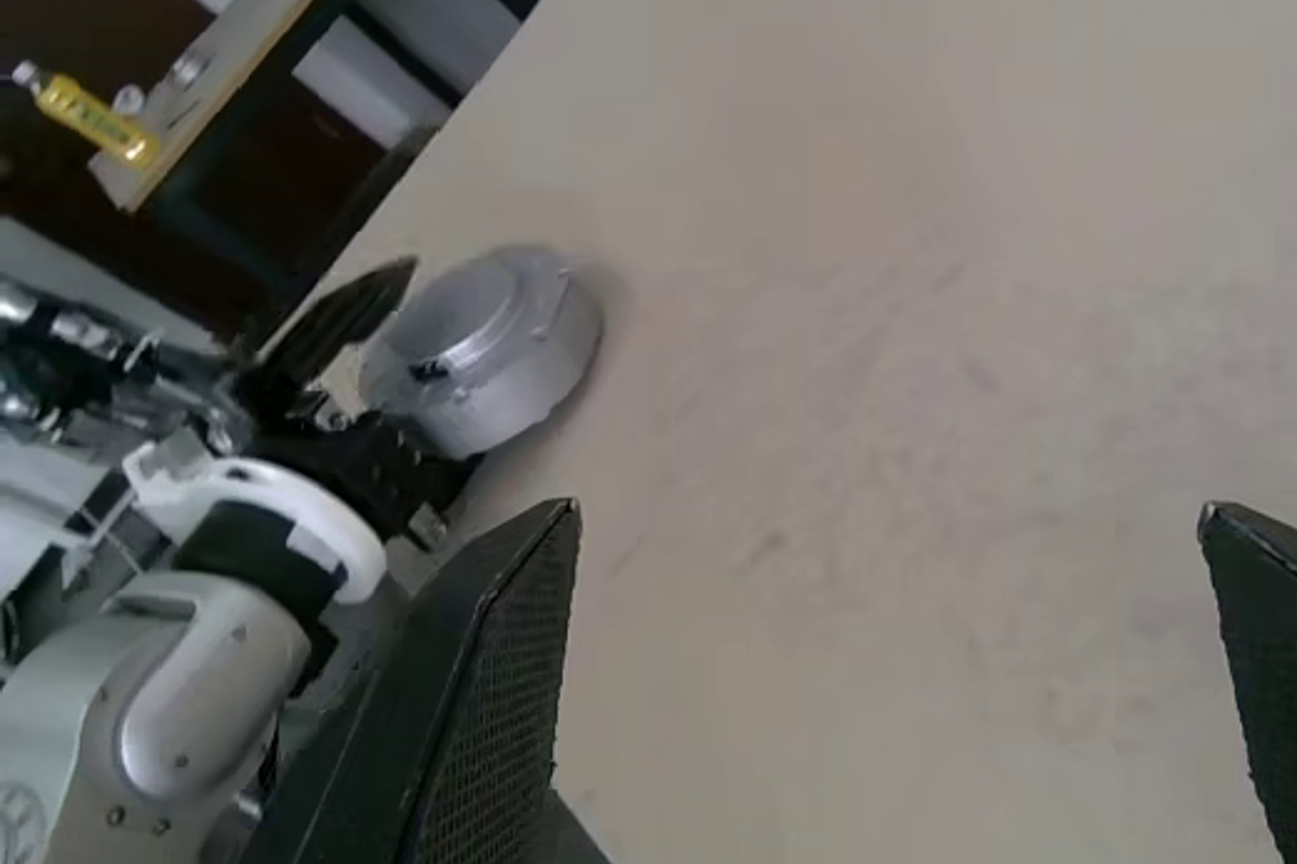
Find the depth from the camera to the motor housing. 36.2 cm
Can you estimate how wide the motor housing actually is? 8.4 cm
